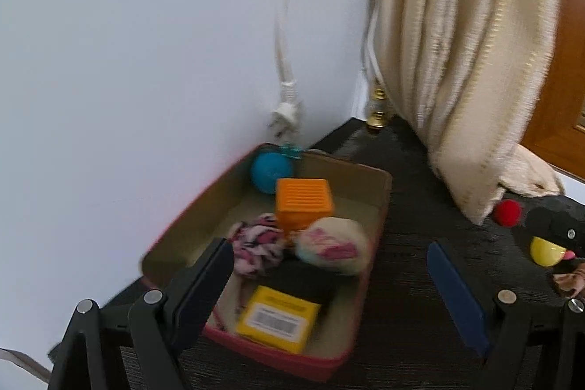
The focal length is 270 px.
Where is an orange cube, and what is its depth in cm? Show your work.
Pixel: (305, 202)
Edges: (276, 207), (333, 207)
Size in pixels = 333 - 276 = 57 px
True size ≈ 5.6 cm
Distance = focal length × true size / size in pixels = 270 × 5.6 / 57 = 26.5 cm
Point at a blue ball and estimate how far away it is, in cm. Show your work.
Pixel: (271, 166)
Edges: (254, 185), (285, 156)
Size in pixels = √((285 - 254)² + (185 - 156)²) = 42 px
True size ≈ 5.4 cm
Distance = focal length × true size / size in pixels = 270 × 5.4 / 42 = 34.7 cm
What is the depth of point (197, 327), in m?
0.067
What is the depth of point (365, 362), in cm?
17.9
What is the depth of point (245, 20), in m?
0.248
